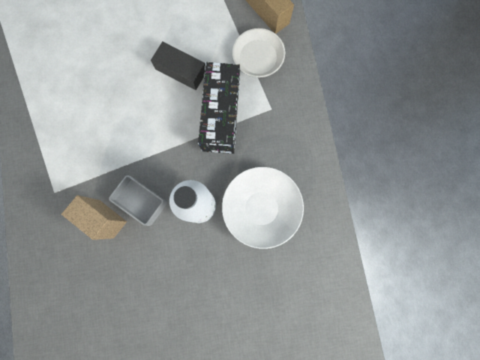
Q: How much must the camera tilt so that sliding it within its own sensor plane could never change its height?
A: 9 deg
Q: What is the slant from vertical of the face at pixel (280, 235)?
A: 47 deg
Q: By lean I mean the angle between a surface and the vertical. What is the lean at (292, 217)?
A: 49 deg
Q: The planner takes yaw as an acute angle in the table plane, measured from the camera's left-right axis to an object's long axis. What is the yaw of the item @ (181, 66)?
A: 28 deg
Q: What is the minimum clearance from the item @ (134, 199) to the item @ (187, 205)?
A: 2.7cm
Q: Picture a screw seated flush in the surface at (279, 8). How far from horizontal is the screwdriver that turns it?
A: 89 deg
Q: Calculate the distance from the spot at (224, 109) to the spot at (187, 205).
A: 19.4cm
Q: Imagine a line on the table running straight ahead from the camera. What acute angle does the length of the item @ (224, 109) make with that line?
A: 4 deg
